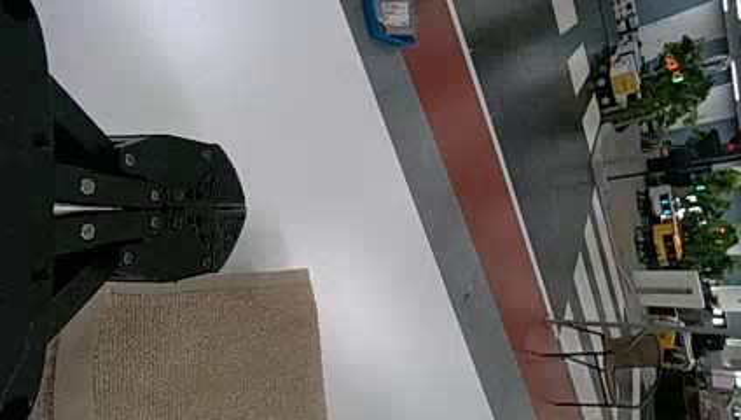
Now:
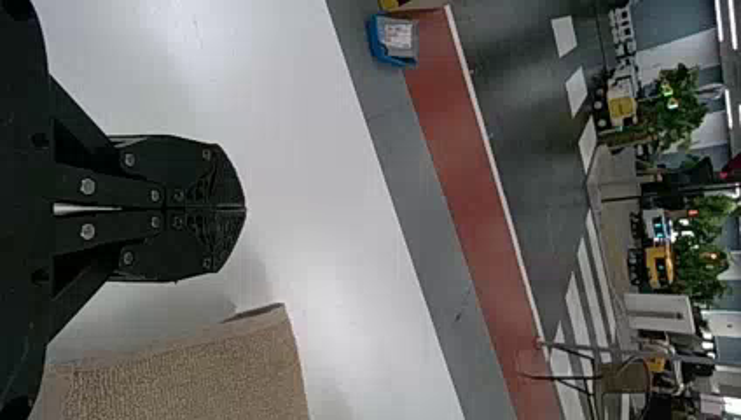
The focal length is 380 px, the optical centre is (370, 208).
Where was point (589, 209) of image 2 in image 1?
[595, 187]
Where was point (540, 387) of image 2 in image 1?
[551, 364]
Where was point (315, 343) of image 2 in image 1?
[325, 289]
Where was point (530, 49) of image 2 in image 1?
[530, 27]
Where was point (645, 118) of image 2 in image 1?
[650, 93]
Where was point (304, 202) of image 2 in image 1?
[308, 147]
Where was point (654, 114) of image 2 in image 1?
[659, 89]
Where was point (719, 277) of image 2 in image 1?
[728, 252]
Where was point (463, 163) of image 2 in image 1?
[466, 143]
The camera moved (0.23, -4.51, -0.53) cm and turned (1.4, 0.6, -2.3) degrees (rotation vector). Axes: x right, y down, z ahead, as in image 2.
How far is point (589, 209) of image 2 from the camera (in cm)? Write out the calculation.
In image 1: (595, 187)
Lens distortion: small
Without the rotation = (595, 187) rotated by (-1.4, -0.6, 2.3) degrees = (590, 205)
Disparity in y = 205 - 209 = -4 px, too small to triangulate
Depth ≈ 611.9 cm
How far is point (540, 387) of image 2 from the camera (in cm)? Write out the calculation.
In image 1: (551, 364)
Lens distortion: small
Without the rotation = (551, 364) rotated by (-1.4, -0.6, 2.3) degrees = (541, 381)
Disparity in y = 381 - 387 = -6 px, too small to triangulate
Depth ≈ 323.7 cm
